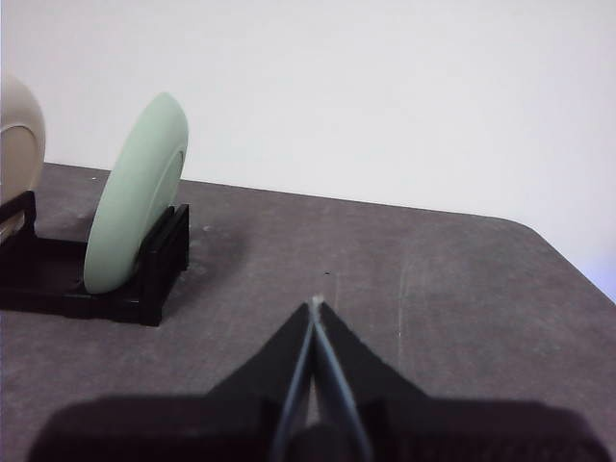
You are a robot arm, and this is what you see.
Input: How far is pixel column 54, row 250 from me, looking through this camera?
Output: The camera is 483 mm from pixel column 54, row 250.
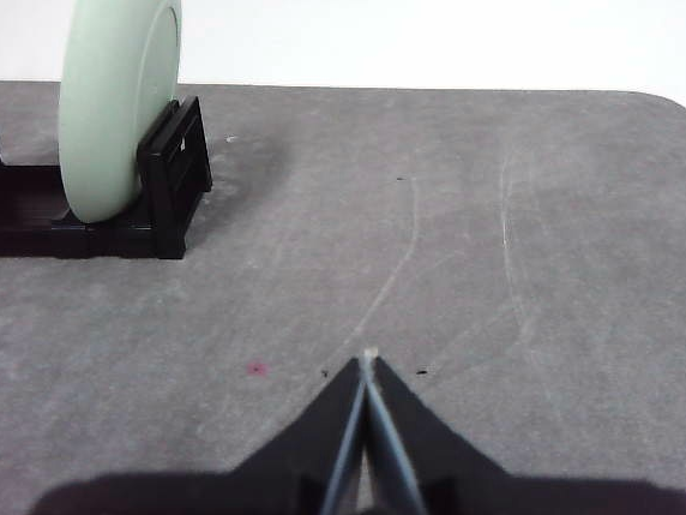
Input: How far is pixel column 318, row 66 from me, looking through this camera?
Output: The camera is 720 mm from pixel column 318, row 66.
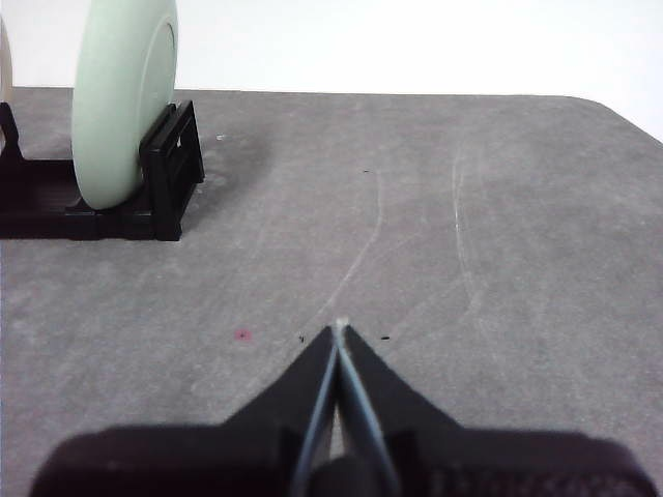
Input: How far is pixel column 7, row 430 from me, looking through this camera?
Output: The camera is 234 mm from pixel column 7, row 430.
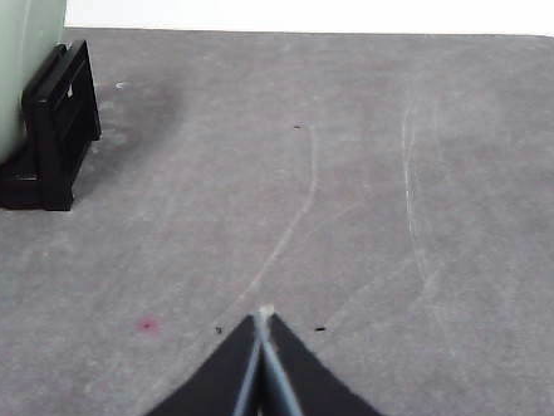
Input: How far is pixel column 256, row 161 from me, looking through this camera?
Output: The camera is 444 mm from pixel column 256, row 161.
